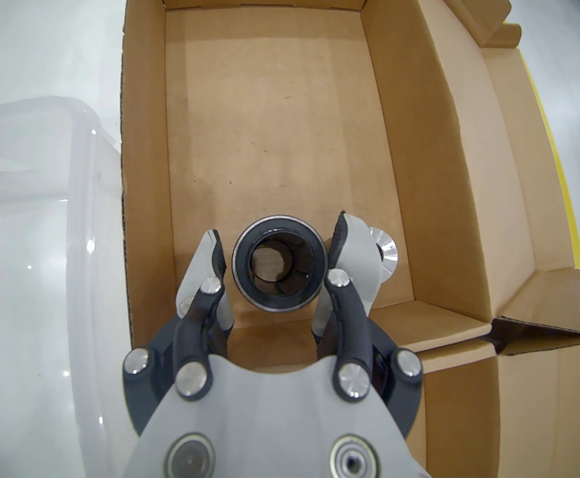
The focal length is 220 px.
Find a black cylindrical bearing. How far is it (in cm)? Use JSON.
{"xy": [278, 261], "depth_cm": 17.1}
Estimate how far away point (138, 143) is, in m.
0.134
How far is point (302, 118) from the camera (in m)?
0.198
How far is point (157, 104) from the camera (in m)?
0.166
